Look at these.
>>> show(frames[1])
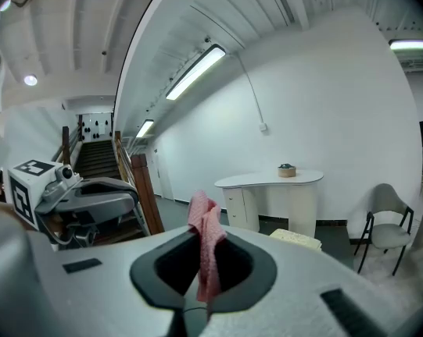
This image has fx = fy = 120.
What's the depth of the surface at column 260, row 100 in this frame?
roughly 1.40 meters
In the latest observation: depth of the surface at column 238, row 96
roughly 1.59 meters
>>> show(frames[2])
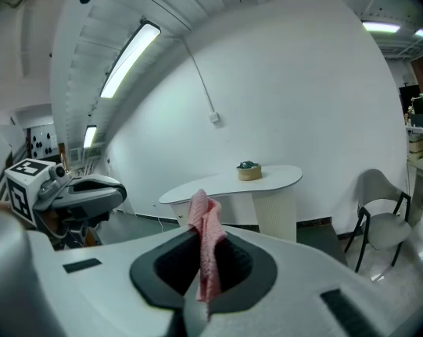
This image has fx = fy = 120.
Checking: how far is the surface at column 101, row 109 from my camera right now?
roughly 1.76 meters
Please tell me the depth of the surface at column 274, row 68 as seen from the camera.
roughly 0.79 meters
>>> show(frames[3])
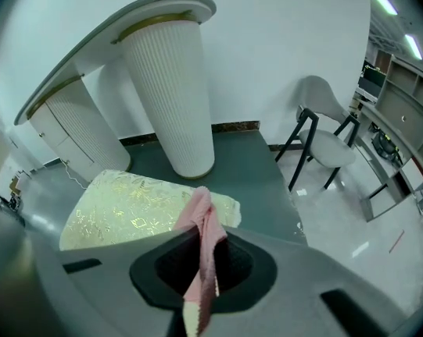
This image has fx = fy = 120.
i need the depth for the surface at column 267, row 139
roughly 1.09 meters
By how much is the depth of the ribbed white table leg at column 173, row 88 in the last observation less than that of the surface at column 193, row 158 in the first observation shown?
2.26 meters
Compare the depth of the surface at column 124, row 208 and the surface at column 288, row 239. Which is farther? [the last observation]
the surface at column 288, row 239
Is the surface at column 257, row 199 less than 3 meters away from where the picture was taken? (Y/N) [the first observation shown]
Y
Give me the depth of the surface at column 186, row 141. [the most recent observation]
roughly 0.51 meters
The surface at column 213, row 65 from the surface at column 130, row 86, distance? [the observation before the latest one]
roughly 1.67 meters
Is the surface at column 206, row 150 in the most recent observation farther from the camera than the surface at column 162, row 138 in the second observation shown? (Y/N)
N
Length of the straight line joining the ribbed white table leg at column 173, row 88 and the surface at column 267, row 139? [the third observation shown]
roughly 1.02 meters
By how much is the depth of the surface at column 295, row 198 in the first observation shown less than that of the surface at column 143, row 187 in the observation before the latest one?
1.25 meters
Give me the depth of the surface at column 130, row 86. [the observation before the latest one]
roughly 1.61 meters
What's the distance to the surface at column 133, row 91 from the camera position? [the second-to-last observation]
roughly 1.68 meters
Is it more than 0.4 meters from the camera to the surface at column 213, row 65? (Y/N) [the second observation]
Y
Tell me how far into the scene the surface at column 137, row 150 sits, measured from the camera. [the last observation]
roughly 0.98 meters
